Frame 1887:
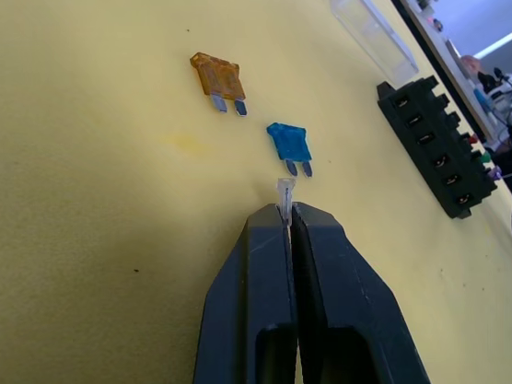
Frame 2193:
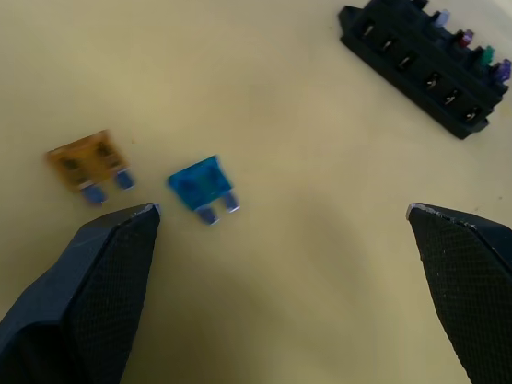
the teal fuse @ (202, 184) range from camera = 110 mm
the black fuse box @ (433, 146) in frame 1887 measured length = 104 mm
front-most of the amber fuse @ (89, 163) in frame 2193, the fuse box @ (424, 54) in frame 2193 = the amber fuse
